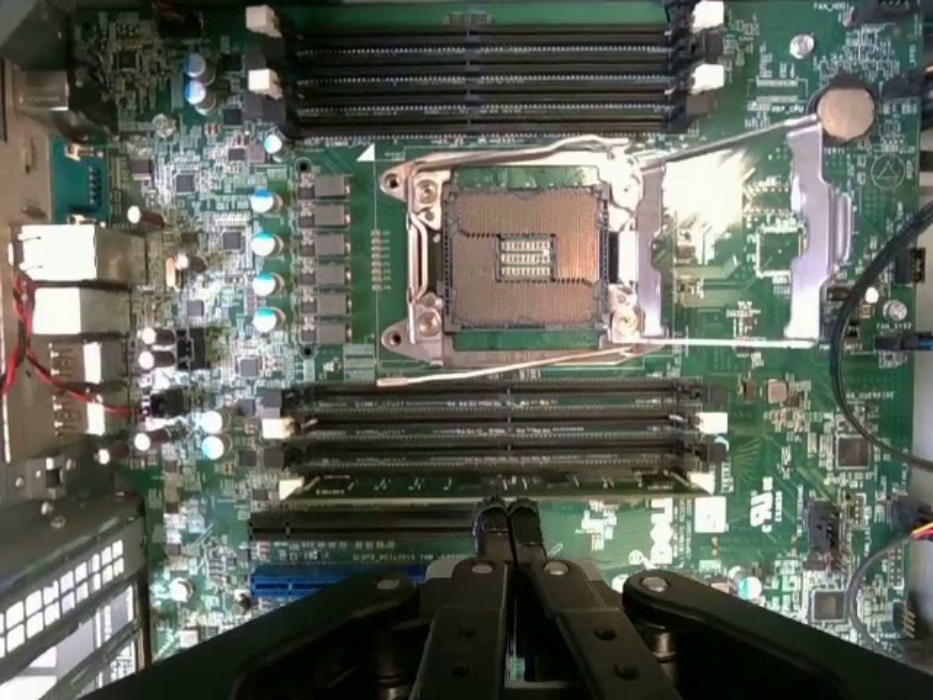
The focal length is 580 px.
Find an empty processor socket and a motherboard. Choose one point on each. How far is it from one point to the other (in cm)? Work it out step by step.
Empty processor socket: at (524, 257), depth ≈ 20.6 cm
Motherboard: at (757, 570), depth ≈ 21.3 cm
Offset across the image ≈ 14.6 cm
Depth offset = 21.3 − 20.6 = 0.7 cm
Distance = √(offset across the image² + depth offset²) = √(14.6² + 0.7²) = 14.6 cm
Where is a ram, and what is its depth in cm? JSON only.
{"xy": [583, 477], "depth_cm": 20.4}
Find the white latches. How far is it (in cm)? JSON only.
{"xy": [710, 480], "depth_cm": 19.3}
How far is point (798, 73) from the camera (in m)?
0.203
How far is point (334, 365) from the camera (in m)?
0.209
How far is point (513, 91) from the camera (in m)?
0.202
